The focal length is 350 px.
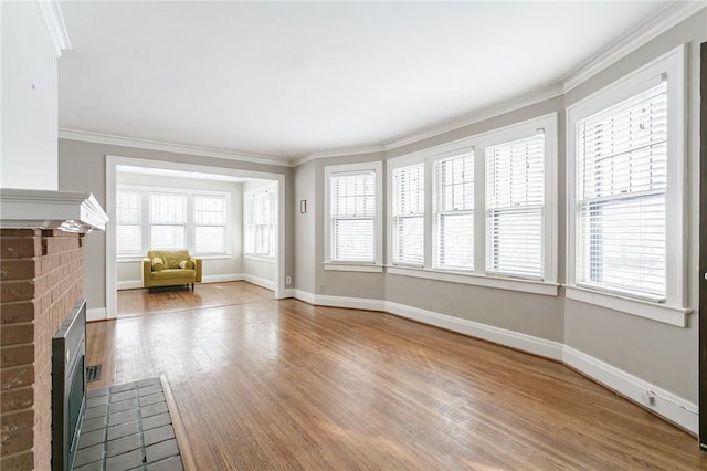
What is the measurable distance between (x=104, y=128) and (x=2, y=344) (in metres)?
4.45

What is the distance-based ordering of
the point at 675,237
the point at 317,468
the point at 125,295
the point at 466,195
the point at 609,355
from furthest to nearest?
the point at 125,295 > the point at 466,195 > the point at 609,355 > the point at 675,237 > the point at 317,468

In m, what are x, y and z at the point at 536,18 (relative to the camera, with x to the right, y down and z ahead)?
(1.19, -1.41, 2.27)

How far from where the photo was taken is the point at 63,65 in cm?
290

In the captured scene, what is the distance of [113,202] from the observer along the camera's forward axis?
4934 mm

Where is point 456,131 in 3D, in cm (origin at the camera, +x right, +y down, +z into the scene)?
(128, -129, 431)

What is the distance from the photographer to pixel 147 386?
2.77 meters

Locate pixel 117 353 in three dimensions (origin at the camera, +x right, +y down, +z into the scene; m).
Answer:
(-2.41, 1.20, 3.57)

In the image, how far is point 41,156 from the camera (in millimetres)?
2078

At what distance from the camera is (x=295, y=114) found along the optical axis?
4055mm

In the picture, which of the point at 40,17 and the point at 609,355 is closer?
the point at 40,17

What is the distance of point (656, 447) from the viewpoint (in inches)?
78.4

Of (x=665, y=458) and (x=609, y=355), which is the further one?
(x=609, y=355)

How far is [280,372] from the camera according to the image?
10.1 feet

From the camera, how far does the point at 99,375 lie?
301 centimetres

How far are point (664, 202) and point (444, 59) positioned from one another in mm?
1853

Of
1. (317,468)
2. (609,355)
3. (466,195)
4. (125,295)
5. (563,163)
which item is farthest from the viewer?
(125,295)

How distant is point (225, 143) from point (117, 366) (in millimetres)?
3376

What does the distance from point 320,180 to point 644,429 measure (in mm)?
4894

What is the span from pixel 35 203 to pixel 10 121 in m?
0.77

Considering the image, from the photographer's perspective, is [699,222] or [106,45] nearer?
[699,222]

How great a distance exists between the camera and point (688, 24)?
85.5 inches

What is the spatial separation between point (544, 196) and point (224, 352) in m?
3.57
